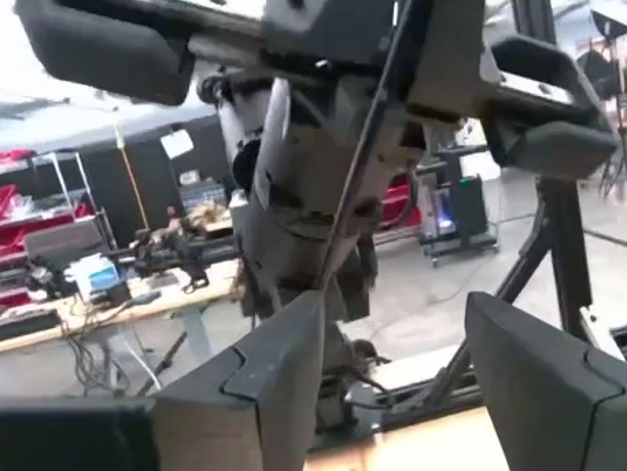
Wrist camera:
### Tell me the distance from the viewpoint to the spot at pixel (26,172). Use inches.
176.9 inches

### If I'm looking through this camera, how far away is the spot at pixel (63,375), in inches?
133.8 inches

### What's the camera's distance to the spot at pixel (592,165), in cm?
15.5 centimeters

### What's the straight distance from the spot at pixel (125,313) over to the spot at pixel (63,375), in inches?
77.0 inches

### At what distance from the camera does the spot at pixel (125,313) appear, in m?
1.897 meters

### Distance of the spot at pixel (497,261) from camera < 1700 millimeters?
no

